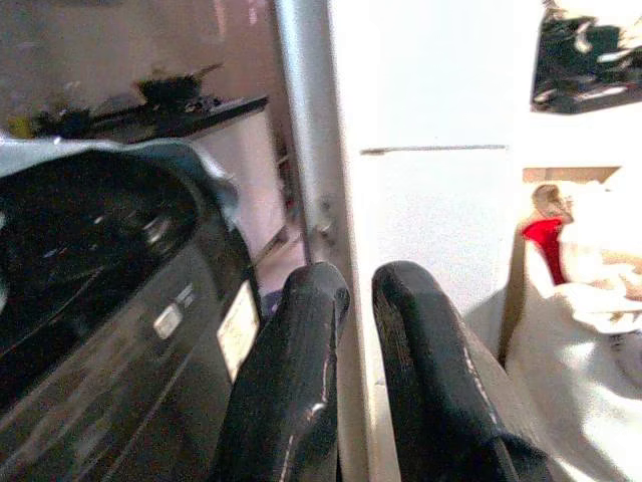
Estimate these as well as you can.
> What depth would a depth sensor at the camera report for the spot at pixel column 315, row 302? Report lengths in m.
0.078
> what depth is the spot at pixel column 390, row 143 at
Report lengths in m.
0.350
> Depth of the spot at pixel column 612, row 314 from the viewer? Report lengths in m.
0.304
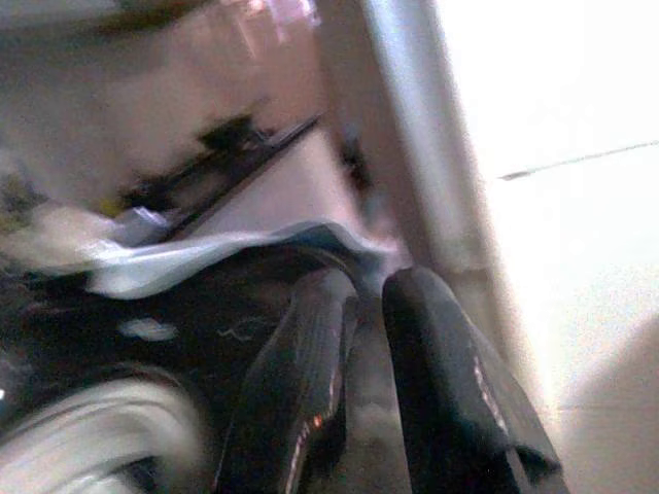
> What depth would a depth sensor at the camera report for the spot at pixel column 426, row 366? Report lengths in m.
0.066
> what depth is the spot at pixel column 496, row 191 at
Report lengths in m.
0.344
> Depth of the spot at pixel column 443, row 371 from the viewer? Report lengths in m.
0.064
